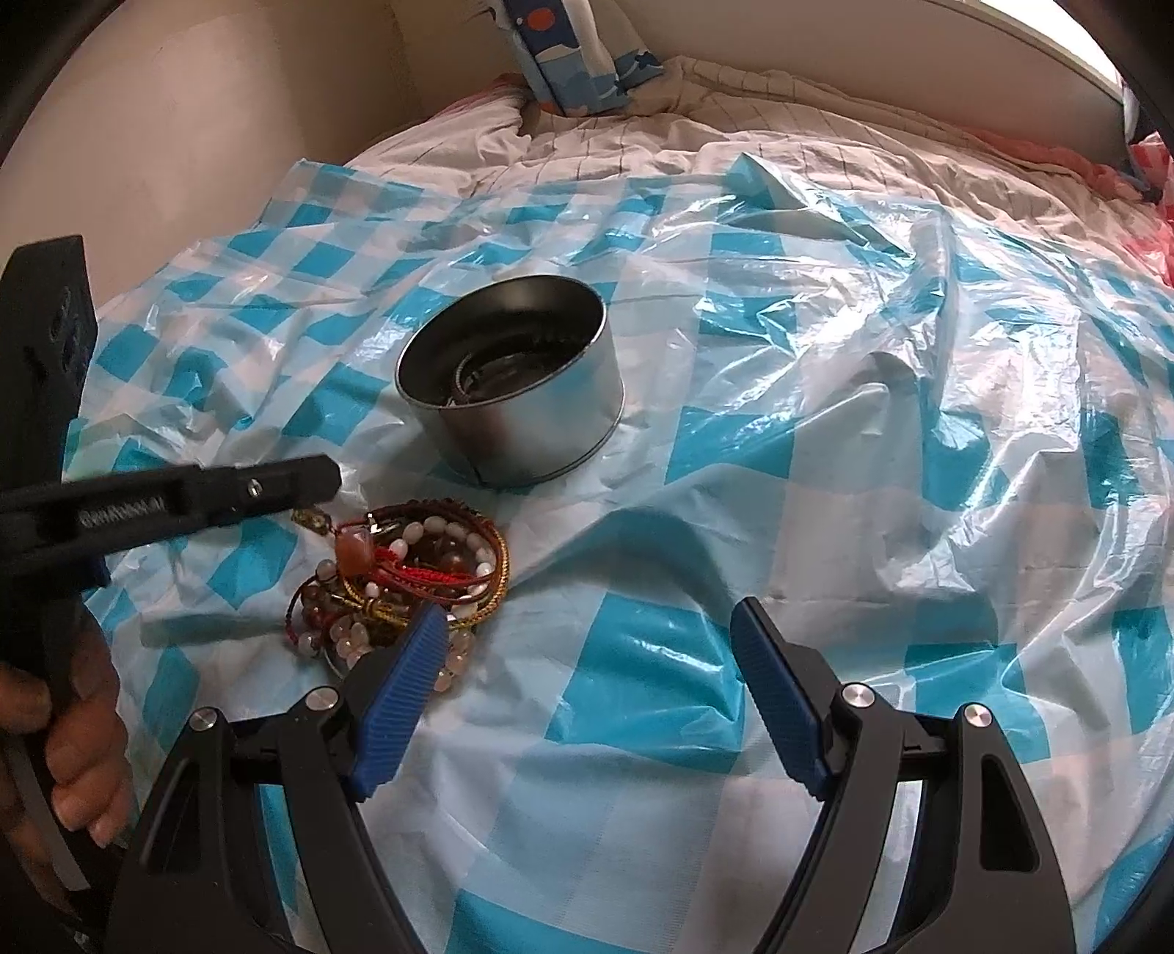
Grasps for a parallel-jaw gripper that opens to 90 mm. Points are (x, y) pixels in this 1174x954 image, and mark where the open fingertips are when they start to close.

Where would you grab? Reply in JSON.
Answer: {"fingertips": [[401, 431], [500, 389]]}

